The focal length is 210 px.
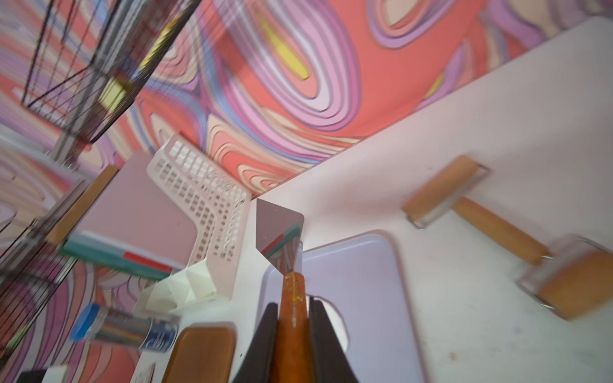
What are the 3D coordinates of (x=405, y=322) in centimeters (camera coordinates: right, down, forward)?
(13.6, 15.3, 26.9)

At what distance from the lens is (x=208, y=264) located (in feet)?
1.598

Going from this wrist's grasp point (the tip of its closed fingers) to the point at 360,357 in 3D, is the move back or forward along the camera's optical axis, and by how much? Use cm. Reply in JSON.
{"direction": "forward", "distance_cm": 18.1}

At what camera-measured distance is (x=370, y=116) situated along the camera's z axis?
0.492 metres

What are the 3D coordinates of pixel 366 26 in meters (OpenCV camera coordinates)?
(0.123, -0.272, 0.379)

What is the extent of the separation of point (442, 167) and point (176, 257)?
23.70 inches

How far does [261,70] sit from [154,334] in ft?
2.101

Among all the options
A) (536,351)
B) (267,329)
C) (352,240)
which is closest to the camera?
(267,329)

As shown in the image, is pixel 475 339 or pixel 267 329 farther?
pixel 475 339

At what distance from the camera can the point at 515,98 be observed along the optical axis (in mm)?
342

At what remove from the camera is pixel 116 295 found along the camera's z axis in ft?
2.215

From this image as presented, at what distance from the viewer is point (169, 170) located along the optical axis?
1.959 ft

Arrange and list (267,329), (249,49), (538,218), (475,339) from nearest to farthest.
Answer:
(267,329)
(475,339)
(538,218)
(249,49)

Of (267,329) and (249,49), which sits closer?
(267,329)

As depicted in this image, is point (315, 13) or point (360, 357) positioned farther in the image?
point (315, 13)

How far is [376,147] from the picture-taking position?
0.477 m

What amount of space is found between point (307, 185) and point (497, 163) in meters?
0.363

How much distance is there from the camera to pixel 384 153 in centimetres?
45.2

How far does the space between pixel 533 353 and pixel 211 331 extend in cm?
51.4

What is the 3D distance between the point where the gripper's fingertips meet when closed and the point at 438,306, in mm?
247

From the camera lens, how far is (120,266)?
21.01 inches

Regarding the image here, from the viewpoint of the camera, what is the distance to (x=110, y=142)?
25.64 inches

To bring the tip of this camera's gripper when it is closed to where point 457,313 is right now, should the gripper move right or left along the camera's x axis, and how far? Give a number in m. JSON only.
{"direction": "right", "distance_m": 0.183}

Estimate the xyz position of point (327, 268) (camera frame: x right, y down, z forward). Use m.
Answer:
(0.054, 0.128, 0.383)

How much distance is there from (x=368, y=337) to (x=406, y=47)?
0.453 meters

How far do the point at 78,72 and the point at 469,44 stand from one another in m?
0.825

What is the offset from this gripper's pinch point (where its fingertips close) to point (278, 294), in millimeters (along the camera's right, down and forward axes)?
(-37, 136, 323)
